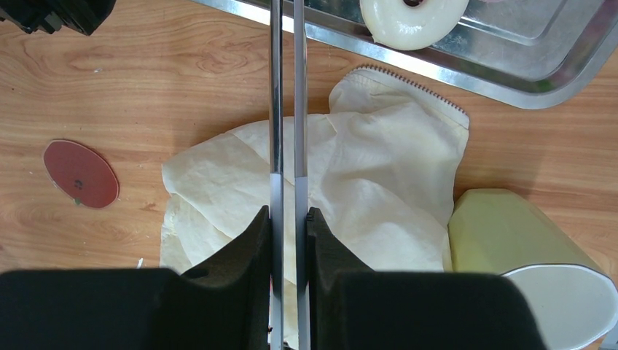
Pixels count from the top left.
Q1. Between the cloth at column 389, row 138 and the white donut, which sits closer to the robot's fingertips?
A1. The cloth.

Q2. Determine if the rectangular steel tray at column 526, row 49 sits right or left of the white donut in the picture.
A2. Right.

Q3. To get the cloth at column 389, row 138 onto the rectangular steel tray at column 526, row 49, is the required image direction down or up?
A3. Up.

